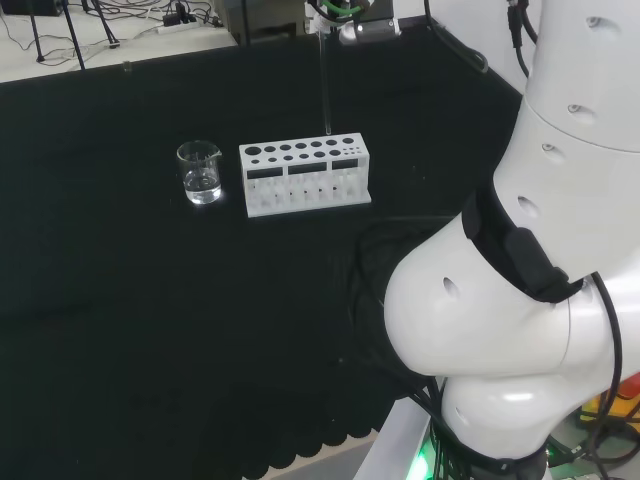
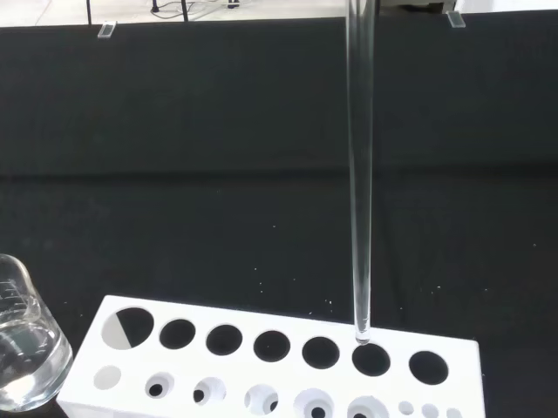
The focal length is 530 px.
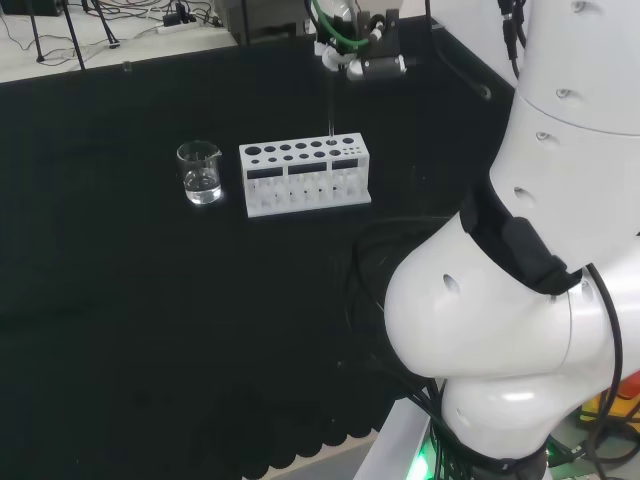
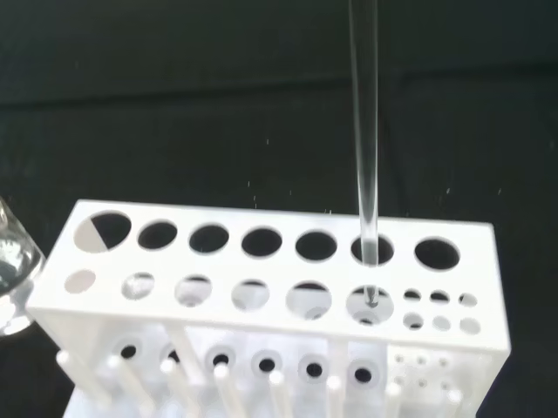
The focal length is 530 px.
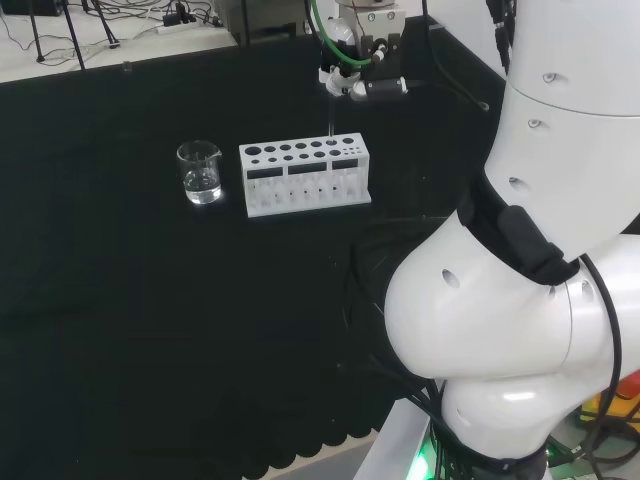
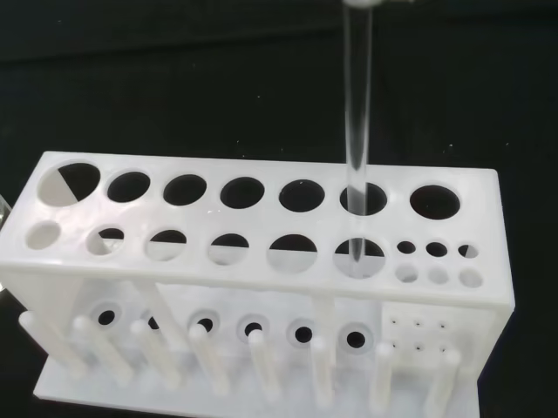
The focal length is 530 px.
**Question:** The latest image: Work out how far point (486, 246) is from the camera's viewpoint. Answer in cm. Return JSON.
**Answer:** {"estimate_cm": 22.5}

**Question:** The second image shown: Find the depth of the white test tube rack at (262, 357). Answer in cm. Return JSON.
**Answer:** {"estimate_cm": 32.0}

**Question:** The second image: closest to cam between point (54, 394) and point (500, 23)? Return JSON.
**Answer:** {"estimate": "point (54, 394)"}

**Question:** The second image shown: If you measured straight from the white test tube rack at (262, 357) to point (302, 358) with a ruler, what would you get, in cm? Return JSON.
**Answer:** {"estimate_cm": 2.7}

